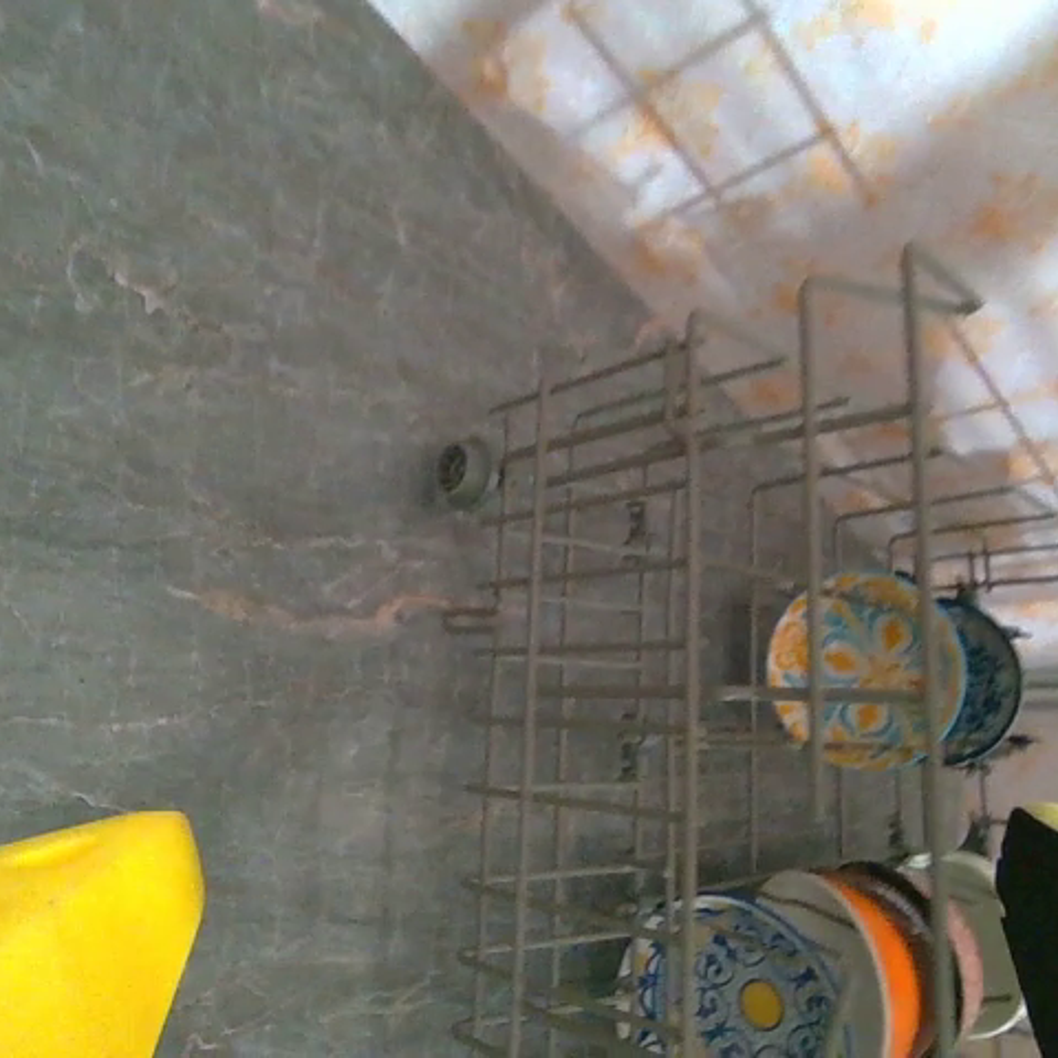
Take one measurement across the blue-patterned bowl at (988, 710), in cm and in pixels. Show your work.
Real size ≈ 9.8 cm
Edge pixels: (980, 610), (984, 755)
Apparent size = √((984 - 980)² + (755 - 610)²) = 145 px
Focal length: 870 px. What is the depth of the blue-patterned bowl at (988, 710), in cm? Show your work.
Distance = focal length · real size / apparent size = 870 · 9.8 / 145 = 58.8 cm
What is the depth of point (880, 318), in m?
0.544
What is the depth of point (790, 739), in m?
0.613
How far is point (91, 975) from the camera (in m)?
0.076
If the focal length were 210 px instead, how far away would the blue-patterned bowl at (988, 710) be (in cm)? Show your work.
Distance = focal length · real size / apparent size = 210 · 9.8 / 145 = 14.2 cm
